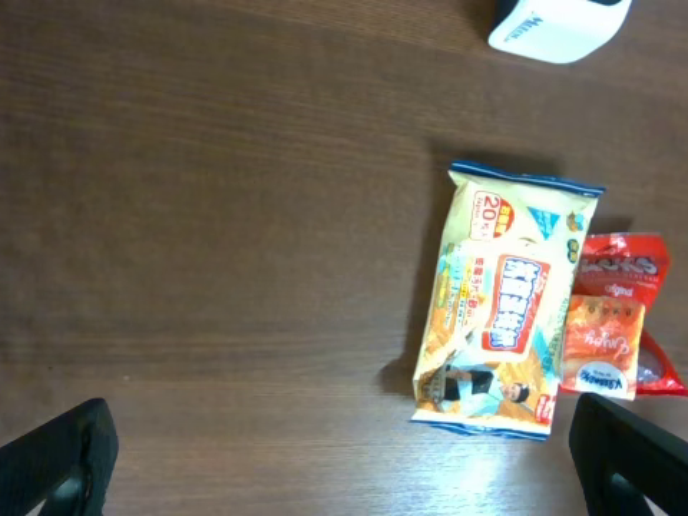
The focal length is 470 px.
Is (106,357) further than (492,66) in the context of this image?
No

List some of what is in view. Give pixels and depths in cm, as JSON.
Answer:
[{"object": "bag", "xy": [500, 300], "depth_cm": 38.7}, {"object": "red packet", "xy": [631, 264], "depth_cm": 41.5}, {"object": "scanner", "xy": [558, 22], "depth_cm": 34.6}]

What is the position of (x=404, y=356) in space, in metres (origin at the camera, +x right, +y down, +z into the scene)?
(0.053, 0.085, 0.401)

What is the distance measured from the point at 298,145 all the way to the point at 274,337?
0.504 ft

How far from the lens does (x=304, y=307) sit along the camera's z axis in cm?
37.7

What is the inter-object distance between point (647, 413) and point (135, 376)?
490 millimetres

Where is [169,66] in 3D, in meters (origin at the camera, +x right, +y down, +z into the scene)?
(-0.127, -0.140, 0.340)

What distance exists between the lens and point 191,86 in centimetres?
34.4

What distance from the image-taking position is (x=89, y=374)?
0.343m

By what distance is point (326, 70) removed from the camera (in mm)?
367

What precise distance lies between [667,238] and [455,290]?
0.247 metres

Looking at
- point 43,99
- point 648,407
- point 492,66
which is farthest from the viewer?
point 648,407

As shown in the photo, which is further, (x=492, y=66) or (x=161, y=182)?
(x=492, y=66)

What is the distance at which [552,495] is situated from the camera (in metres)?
0.452

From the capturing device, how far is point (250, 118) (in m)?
0.356

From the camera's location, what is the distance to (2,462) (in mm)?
69

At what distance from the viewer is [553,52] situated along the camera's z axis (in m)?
0.389

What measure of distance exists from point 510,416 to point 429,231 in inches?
7.00
